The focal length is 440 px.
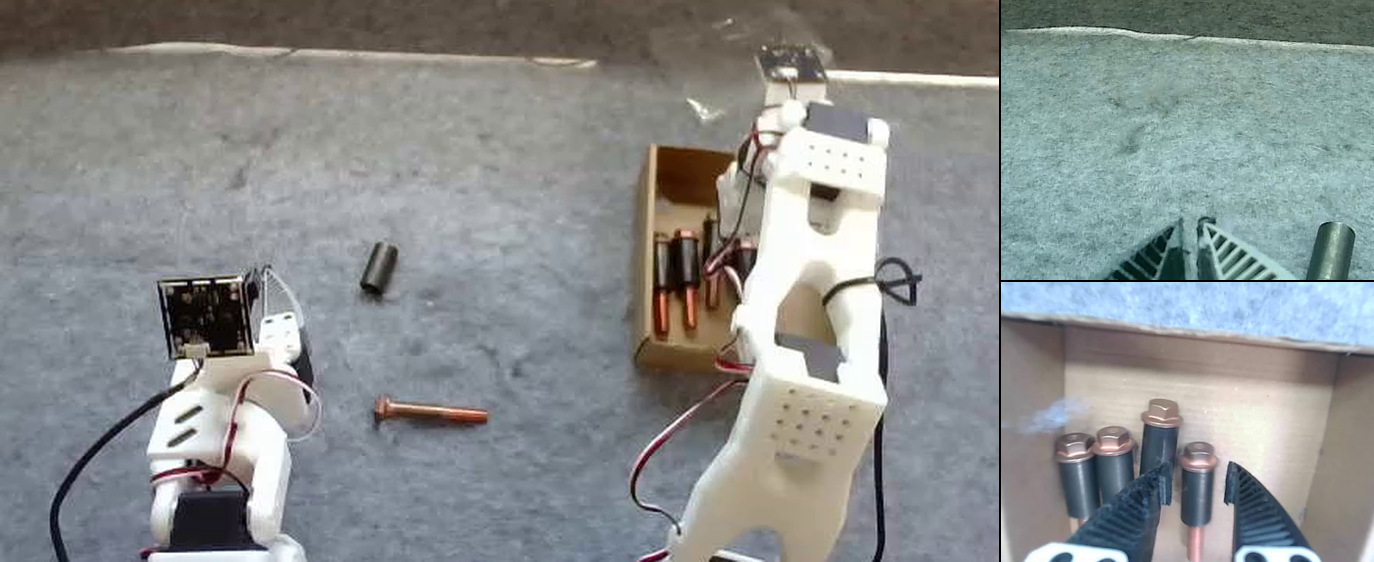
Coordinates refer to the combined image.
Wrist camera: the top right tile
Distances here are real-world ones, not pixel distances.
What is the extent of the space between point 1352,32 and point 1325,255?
226 millimetres

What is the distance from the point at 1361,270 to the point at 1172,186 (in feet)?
0.350

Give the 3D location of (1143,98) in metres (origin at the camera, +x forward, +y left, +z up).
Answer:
(0.306, 0.030, 0.028)

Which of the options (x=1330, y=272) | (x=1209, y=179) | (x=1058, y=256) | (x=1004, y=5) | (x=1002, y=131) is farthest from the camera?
(x=1004, y=5)

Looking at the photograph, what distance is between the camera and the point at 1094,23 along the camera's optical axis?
379 mm

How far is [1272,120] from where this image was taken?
28.5 cm

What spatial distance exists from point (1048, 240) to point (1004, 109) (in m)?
0.117

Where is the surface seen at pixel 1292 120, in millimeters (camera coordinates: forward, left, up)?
(285, -68, 12)

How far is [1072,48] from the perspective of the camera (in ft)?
1.157

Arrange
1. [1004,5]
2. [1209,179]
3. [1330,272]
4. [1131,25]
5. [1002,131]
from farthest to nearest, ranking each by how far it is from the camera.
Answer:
[1004,5]
[1131,25]
[1002,131]
[1209,179]
[1330,272]

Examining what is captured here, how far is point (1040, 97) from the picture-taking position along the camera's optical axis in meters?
0.309

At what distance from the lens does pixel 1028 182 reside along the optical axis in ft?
0.831

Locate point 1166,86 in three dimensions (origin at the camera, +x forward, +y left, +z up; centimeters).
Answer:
(31.4, 1.4, 3.7)

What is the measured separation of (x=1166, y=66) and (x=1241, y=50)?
6.1cm

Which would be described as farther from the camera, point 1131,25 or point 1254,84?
point 1131,25

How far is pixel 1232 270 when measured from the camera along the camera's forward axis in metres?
0.109

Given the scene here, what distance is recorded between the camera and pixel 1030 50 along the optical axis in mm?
352

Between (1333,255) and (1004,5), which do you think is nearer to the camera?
(1333,255)

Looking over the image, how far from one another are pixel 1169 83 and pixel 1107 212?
0.117 m

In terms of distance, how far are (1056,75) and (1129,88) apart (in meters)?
0.057

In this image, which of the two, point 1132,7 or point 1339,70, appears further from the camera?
point 1132,7

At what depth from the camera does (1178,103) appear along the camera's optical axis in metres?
0.300

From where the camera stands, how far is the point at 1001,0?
41.1 centimetres
